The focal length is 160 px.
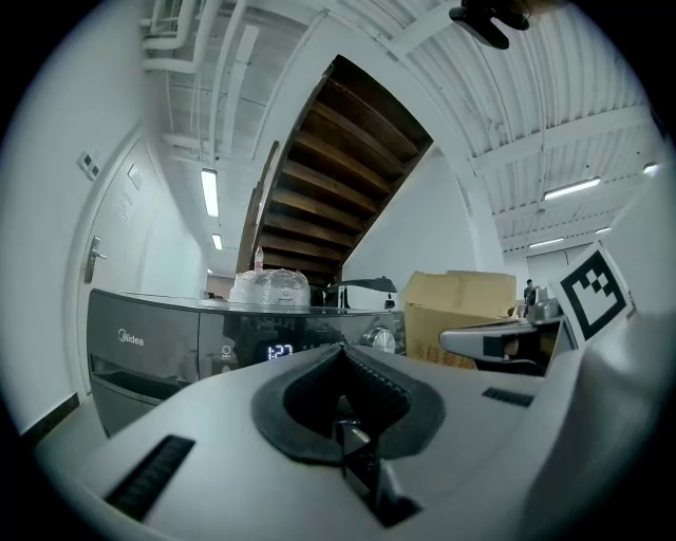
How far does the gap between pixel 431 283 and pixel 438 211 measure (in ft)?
3.106

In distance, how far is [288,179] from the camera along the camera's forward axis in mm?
1314

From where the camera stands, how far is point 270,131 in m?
1.159

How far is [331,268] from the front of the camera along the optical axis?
2.423 meters

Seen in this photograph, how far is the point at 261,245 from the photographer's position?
5.448ft

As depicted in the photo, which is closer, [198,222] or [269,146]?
[269,146]

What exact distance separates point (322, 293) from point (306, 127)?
1.668 metres

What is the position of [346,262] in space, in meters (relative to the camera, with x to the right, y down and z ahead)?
(0.123, -0.095, 2.326)

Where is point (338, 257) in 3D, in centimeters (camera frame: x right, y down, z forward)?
(-0.1, -16.8, 225.1)

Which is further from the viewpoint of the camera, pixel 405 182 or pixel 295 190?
pixel 405 182

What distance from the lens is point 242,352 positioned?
0.163m

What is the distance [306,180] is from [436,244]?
1334 millimetres

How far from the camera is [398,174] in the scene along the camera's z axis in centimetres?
155.6

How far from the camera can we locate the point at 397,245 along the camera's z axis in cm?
168.3

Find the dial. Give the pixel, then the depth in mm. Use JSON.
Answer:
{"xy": [380, 338], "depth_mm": 263}

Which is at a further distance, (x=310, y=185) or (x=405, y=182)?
(x=405, y=182)

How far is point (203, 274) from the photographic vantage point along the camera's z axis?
3.413 meters

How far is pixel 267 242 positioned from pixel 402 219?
153.4cm
